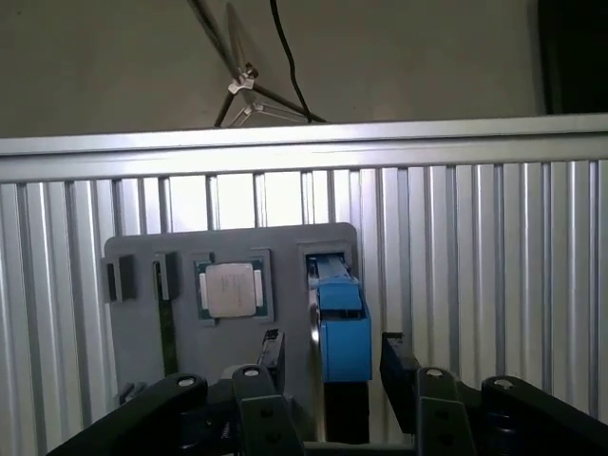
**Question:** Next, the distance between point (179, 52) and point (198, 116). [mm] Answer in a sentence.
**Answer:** They're about 199 mm apart.

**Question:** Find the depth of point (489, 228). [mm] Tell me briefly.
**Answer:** 311 mm or so.

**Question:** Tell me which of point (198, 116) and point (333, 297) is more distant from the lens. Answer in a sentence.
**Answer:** The farther one is point (198, 116).

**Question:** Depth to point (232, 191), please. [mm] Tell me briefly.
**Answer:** Close to 309 mm.

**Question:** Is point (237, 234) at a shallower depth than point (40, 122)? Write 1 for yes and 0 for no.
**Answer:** 1

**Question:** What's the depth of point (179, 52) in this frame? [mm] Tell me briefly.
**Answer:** Close to 1109 mm.

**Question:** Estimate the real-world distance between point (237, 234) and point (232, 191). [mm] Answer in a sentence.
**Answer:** That's roughly 36 mm.

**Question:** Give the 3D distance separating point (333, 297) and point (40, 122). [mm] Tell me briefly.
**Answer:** Best guess: 1317 mm.

